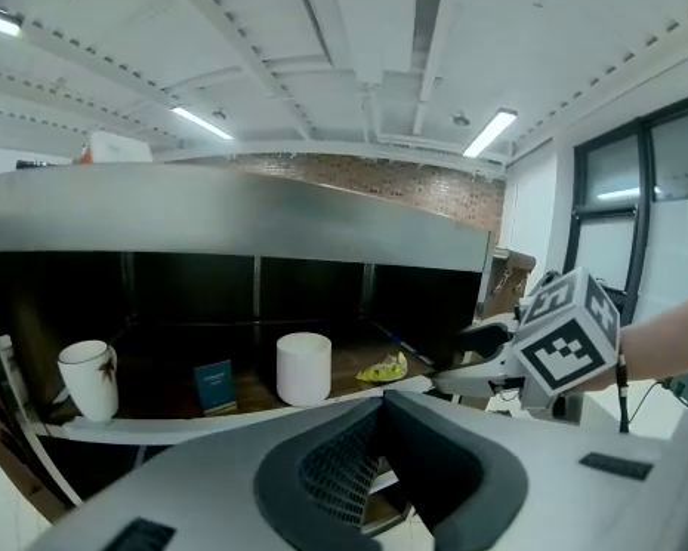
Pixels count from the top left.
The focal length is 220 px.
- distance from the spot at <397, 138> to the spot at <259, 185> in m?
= 3.6
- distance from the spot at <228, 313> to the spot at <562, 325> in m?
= 0.7
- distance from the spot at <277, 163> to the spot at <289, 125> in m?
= 0.7
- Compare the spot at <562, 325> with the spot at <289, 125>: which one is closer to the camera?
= spot at <562, 325>
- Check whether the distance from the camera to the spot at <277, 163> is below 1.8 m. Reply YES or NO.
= NO
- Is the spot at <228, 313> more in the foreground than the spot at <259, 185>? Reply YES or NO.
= NO
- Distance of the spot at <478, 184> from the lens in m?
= 3.4
